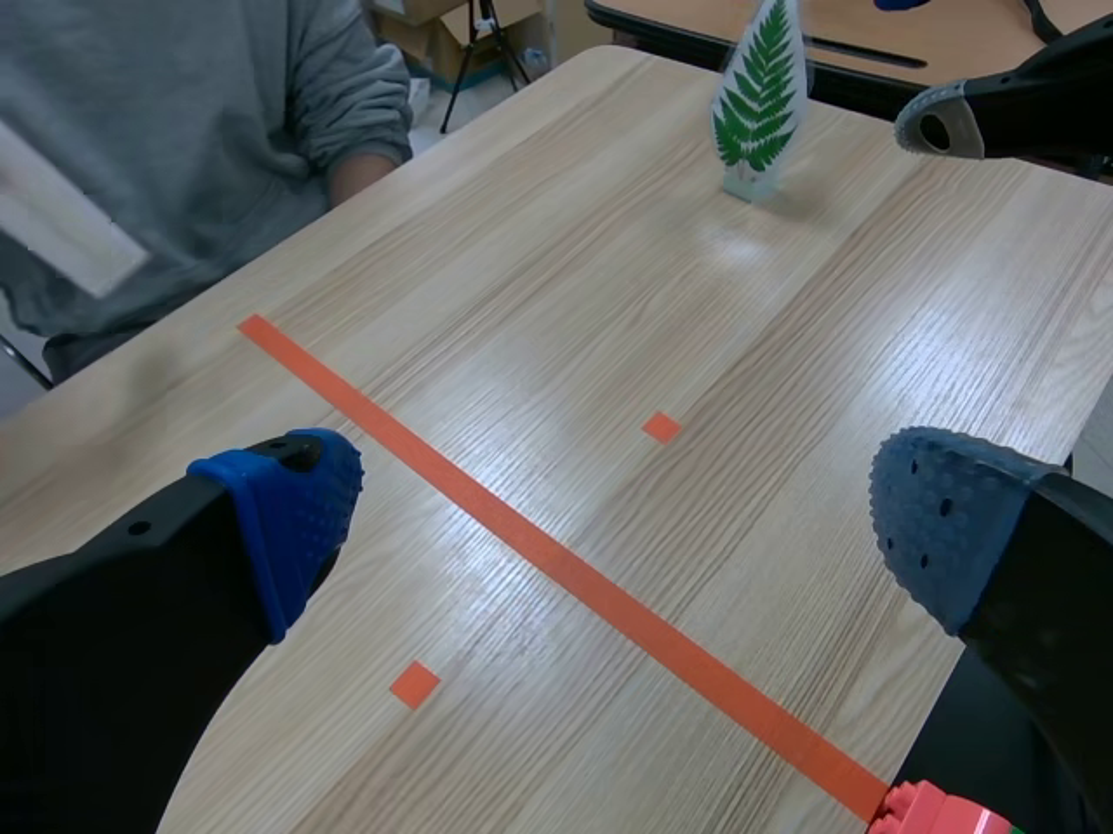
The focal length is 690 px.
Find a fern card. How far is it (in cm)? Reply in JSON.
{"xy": [760, 87], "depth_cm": 53.3}
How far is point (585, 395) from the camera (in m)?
0.47
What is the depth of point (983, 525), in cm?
8.7
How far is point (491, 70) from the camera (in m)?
2.49
